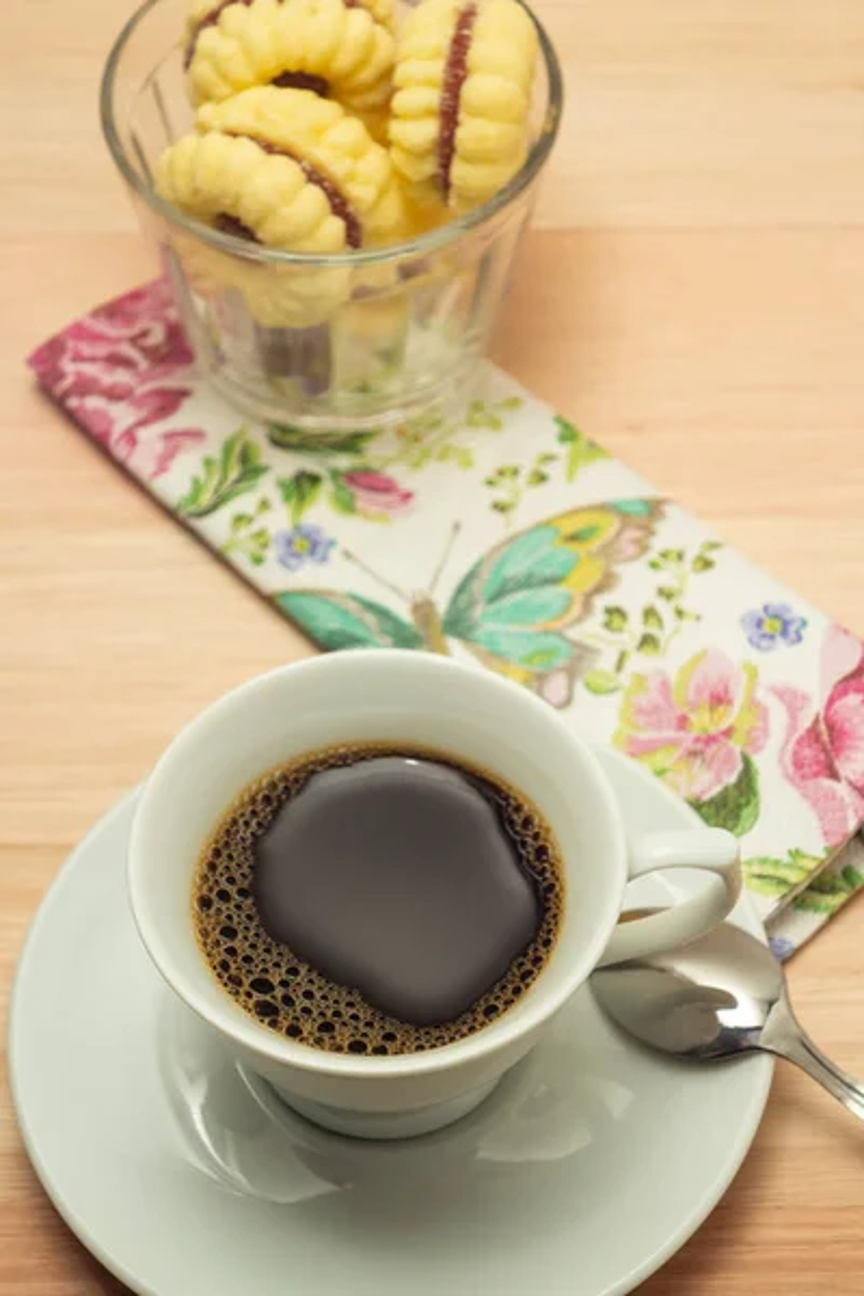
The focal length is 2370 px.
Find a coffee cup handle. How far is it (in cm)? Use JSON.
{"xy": [690, 910], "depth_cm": 40.9}
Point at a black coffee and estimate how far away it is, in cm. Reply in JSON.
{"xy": [376, 899], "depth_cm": 42.8}
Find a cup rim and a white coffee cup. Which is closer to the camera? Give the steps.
Cup rim: pixel (374, 1063), depth: about 37.8 cm
White coffee cup: pixel (459, 733), depth: about 43.3 cm
Depths: 37.8 < 43.3
Closer to the camera: cup rim
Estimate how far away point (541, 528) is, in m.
0.528
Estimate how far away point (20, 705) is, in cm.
50.1
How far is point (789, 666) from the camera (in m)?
0.499
